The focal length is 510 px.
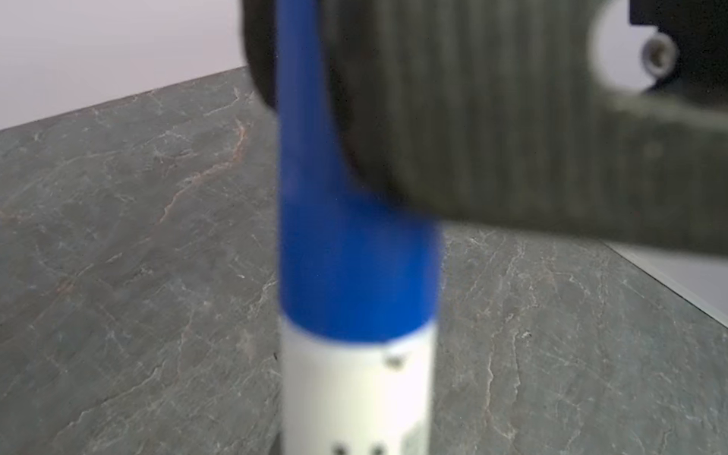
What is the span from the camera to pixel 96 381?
0.342 m

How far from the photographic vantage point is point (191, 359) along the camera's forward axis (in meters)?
0.369

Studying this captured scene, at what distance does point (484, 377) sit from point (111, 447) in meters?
0.268

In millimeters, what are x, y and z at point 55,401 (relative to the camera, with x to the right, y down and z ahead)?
(-196, 102, 327)

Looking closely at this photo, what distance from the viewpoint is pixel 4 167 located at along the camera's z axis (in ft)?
1.454

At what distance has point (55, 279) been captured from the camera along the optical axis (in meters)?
0.383

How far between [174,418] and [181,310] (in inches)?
3.12

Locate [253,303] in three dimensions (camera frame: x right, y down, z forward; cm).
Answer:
(-8.9, 5.5, 41.4)

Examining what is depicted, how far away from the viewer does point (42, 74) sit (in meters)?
0.478

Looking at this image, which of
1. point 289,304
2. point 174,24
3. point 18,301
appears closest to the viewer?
point 289,304

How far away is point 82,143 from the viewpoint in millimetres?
490

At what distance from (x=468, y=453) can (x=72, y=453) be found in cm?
25.3

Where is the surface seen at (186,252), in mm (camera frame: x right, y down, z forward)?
(-151, 19, 431)

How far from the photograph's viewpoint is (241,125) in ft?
1.875

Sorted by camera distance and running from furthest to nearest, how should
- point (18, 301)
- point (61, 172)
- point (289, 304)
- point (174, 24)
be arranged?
point (174, 24) → point (61, 172) → point (18, 301) → point (289, 304)

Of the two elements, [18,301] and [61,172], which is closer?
[18,301]

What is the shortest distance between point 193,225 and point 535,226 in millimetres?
449

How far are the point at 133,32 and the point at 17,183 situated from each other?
0.634 feet

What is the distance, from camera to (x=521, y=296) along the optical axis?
0.494 meters

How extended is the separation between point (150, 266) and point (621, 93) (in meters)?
0.427

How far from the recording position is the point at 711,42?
0.240ft

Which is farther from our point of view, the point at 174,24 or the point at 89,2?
the point at 174,24
